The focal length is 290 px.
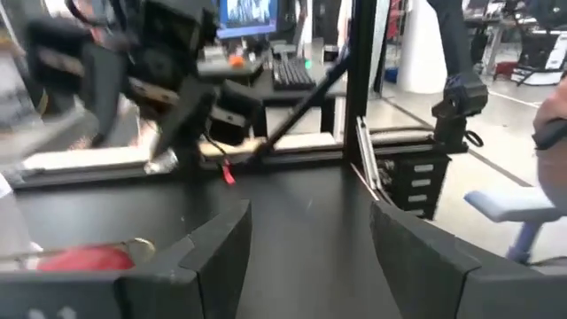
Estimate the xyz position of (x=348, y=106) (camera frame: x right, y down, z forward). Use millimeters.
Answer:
(127, -113, 585)

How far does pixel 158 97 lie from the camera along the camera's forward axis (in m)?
0.258

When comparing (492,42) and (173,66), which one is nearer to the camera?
(173,66)

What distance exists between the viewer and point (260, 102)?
27.1cm

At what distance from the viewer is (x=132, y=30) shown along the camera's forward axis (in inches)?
9.76

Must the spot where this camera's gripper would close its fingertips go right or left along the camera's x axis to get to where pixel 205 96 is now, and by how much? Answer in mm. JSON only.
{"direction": "left", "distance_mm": 80}

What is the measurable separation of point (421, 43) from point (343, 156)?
149.80 inches

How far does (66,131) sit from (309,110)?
358.2 cm

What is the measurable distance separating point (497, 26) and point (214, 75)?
5148 mm

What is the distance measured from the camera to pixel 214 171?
60.4 cm

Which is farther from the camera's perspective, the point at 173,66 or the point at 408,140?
the point at 408,140

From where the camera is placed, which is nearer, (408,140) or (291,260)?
(291,260)

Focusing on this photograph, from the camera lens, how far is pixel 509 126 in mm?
3060

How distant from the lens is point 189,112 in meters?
0.242

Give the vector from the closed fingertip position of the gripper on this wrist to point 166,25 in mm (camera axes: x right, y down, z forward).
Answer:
(-111, -134, 130)

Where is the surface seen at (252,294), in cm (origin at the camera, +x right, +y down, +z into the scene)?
(-4.0, 15.6, 33.6)

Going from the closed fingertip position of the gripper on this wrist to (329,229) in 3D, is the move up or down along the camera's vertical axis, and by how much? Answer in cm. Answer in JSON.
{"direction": "down", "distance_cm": 8.4}

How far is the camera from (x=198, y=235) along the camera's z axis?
75 millimetres

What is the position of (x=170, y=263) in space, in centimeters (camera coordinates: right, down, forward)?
(-2.4, 2.1, 6.0)

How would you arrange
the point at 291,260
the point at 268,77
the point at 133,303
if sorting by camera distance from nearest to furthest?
the point at 133,303 → the point at 291,260 → the point at 268,77

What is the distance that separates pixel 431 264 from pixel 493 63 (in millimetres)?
5733

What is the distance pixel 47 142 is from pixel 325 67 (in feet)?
10.234

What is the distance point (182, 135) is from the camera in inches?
10.30

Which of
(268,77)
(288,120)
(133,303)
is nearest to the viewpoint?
(133,303)

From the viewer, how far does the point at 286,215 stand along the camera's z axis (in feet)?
1.548

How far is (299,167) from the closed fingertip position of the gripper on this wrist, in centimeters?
50.9

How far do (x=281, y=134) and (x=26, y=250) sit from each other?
0.427 m
